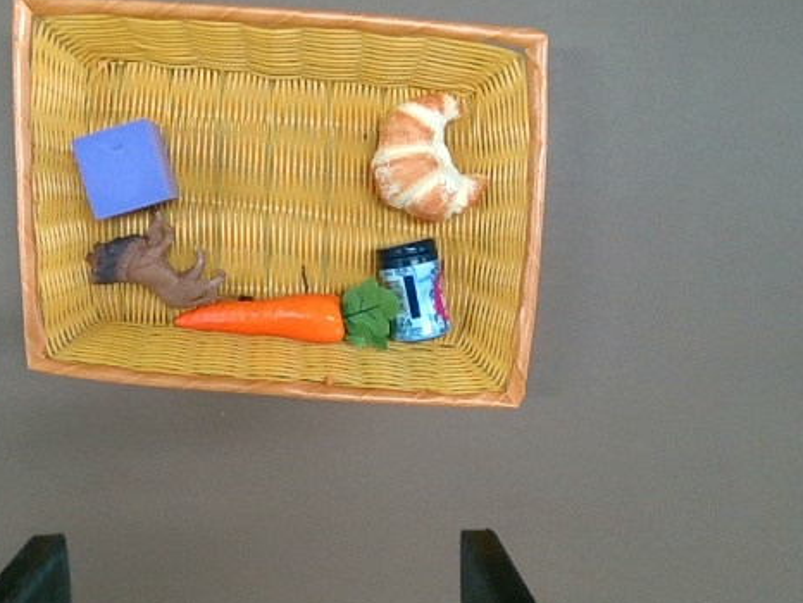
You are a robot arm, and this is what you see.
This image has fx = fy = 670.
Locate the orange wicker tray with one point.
(x=274, y=19)

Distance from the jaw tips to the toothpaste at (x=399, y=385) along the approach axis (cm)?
I can't tell, because I don't see any toothpaste.

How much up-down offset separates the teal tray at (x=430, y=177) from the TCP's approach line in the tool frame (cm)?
I can't tell, because I don't see any teal tray.

